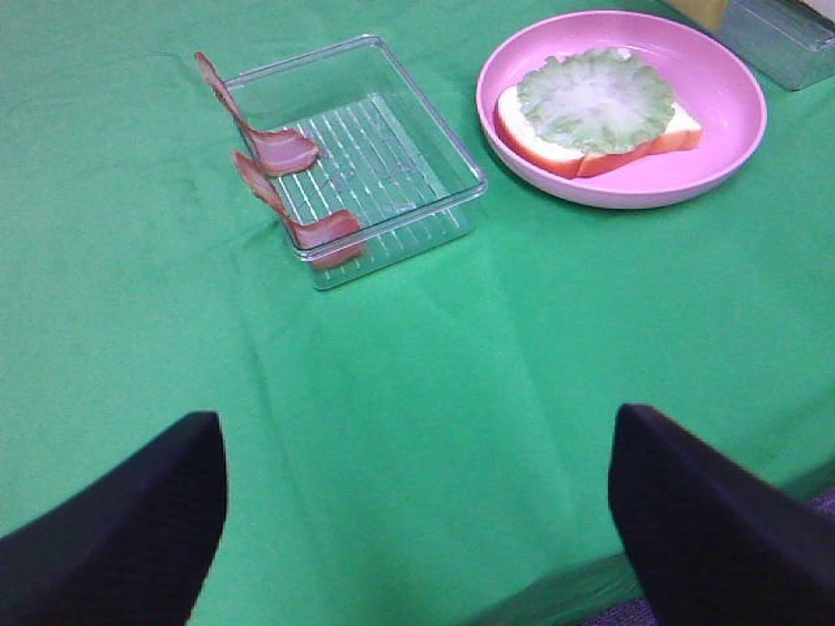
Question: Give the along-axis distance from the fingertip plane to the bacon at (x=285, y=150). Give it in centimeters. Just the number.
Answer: 40.5

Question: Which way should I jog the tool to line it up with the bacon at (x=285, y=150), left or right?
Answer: left

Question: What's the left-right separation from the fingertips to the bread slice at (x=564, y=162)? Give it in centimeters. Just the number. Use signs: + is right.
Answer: 11.2

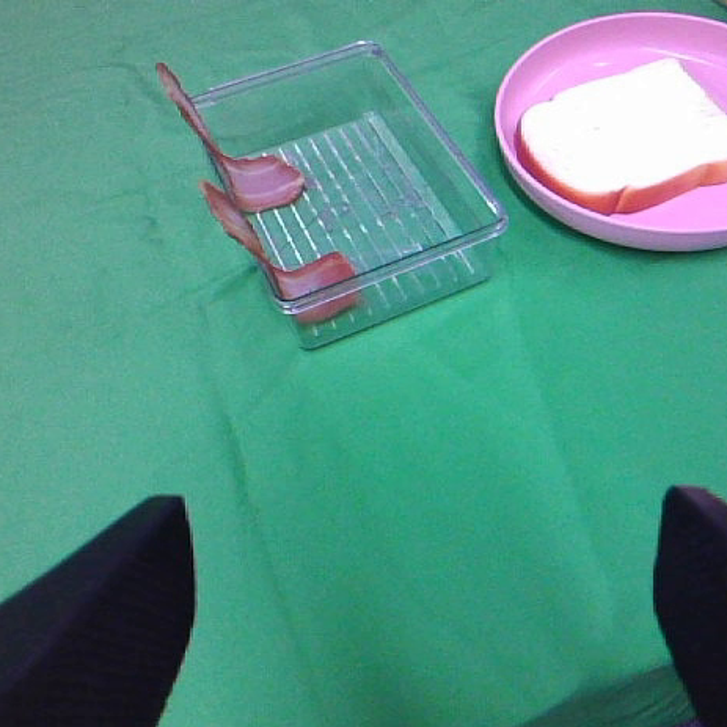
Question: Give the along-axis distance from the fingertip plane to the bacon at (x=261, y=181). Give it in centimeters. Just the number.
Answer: 40.4

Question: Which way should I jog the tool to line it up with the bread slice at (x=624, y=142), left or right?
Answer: right

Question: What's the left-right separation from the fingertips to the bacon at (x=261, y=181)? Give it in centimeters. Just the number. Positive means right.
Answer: -9.7

